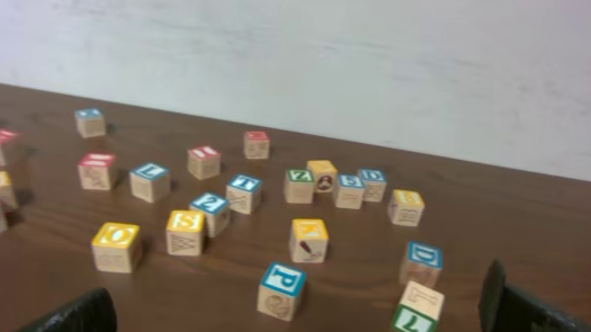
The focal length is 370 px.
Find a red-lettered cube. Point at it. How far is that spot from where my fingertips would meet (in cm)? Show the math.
Where the fingertips would meet: at (295, 321), depth ≈ 9.5 cm
Red-lettered cube: at (98, 170), depth ≈ 39.3 cm
Ahead = object depth - fingertip depth = 39.3 - 9.5 = 29.8 cm
Right of the fingertips ≈ -21.3 cm
Down from the fingertips ≈ -5.3 cm
Total distance = √(ahead² + right² + down²) = √(29.8² + (-21.3)² + (-5.3)²) = 37.0 cm
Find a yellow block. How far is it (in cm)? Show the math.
Location: (115, 235)
Edge pixels: (98, 233), (135, 237)
Size in the image = √((135 - 98)² + (237 - 233)²) = 37 px
True size ≈ 3.1 cm
Distance = focal length × true size / size in the image = 370 × 3.1 / 37 = 31.0 cm
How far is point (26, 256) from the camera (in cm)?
31.3
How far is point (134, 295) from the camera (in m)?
0.294
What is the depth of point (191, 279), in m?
0.315
